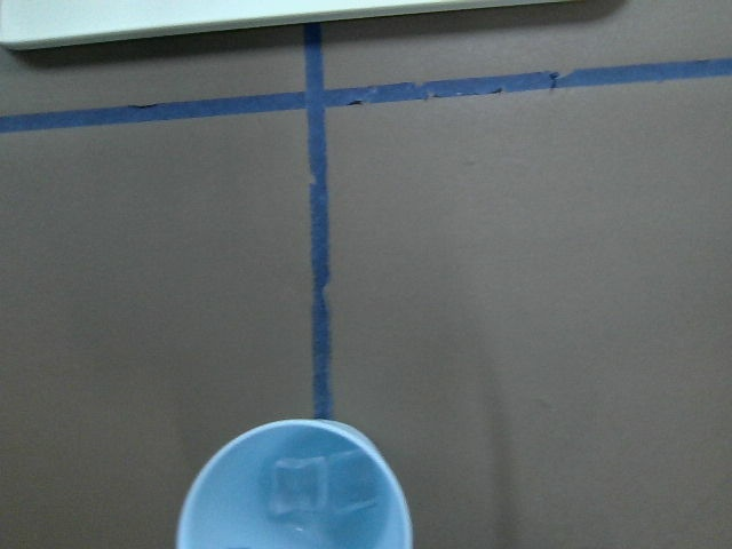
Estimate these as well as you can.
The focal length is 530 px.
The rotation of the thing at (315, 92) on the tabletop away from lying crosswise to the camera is 88 deg.
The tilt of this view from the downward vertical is 8 deg.
